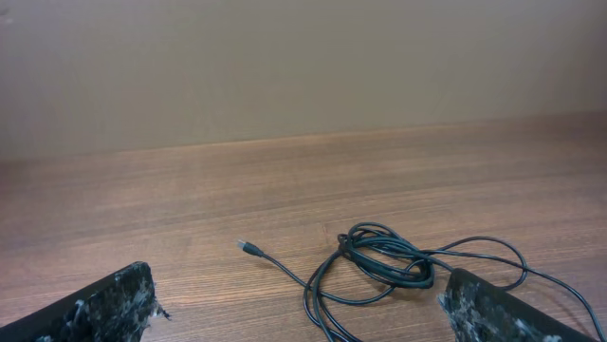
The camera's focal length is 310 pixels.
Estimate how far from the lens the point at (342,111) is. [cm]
62.1 cm
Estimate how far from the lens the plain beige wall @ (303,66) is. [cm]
56.8 cm
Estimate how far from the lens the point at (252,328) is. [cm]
26.7 cm
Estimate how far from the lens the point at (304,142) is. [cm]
60.4 cm
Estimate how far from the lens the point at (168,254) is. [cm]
35.0 cm
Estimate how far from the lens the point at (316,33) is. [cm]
54.2 cm
